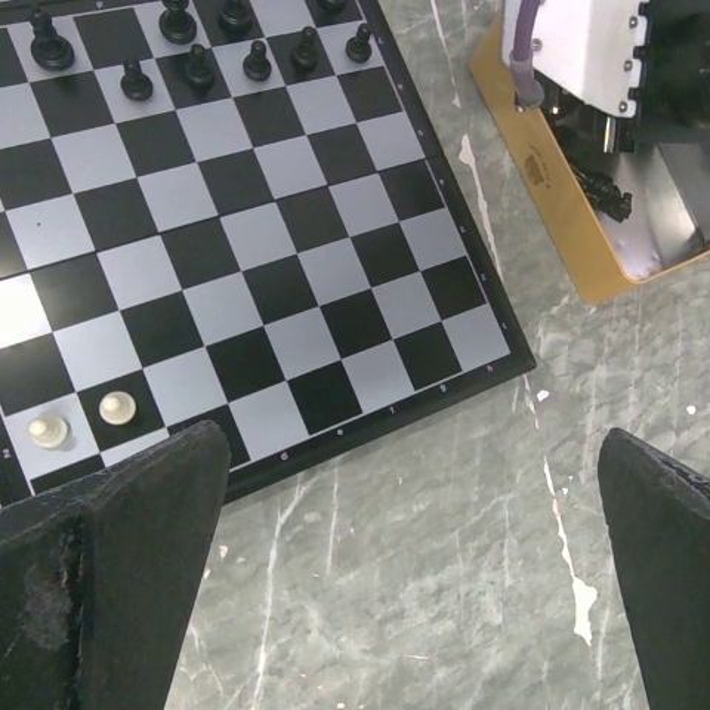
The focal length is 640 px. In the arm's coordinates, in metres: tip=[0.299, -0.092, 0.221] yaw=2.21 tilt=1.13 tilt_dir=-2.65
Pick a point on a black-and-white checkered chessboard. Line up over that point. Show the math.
Black-and-white checkered chessboard: at (200, 250)
Going straight down, the gripper lands at: (307, 471)
Error right in the image ~ -0.063 m
Error up in the image ~ 0.113 m
Image right, in the arm's axes = (cos(yaw), sin(yaw)) = (cos(2.21), sin(2.21)) = (-0.597, 0.803)
Image up, in the arm's axes = (-sin(yaw), cos(yaw)) = (-0.803, -0.597)
Move = error right * image right + error up * image up = -0.063 * (-0.597, 0.803) + 0.113 * (-0.803, -0.597) = (-0.053, -0.118) m
Goal = tip + move = (0.299, -0.092) + (-0.053, -0.118) = (0.246, -0.210) m
Distance to move = sqrt((-0.053)**2 + (-0.118)**2) = 0.129 m
Lined up already (within 0.02 m)? 0.129 >= 0.02, so no
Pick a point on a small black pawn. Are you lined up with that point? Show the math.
Small black pawn: at (256, 67)
Going straight down, the gripper lands at: (307, 471)
Error right in the image ~ -0.043 m
Error up in the image ~ 0.222 m
Image right, in the arm's axes = (cos(yaw), sin(yaw)) = (cos(2.21), sin(2.21)) = (-0.597, 0.803)
Image up, in the arm's axes = (-sin(yaw), cos(yaw)) = (-0.803, -0.597)
Move = error right * image right + error up * image up = -0.043 * (-0.597, 0.803) + 0.222 * (-0.803, -0.597) = (-0.153, -0.167) m
Goal = tip + move = (0.299, -0.092) + (-0.153, -0.167) = (0.146, -0.259) m
Distance to move = sqrt((-0.153)**2 + (-0.167)**2) = 0.226 m
Lined up (within 0.02 m)? 0.226 >= 0.02, so no
